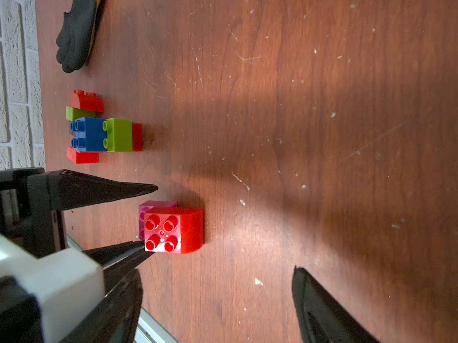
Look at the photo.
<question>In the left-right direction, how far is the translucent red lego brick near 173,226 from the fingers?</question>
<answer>3.6 centimeters to the left</answer>
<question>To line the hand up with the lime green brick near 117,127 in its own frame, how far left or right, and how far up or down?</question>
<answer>10.2 centimeters to the left, 3.6 centimeters up</answer>
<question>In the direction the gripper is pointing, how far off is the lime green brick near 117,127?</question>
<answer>12.8 centimeters</answer>
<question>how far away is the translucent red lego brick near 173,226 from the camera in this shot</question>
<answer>15.2 centimeters</answer>
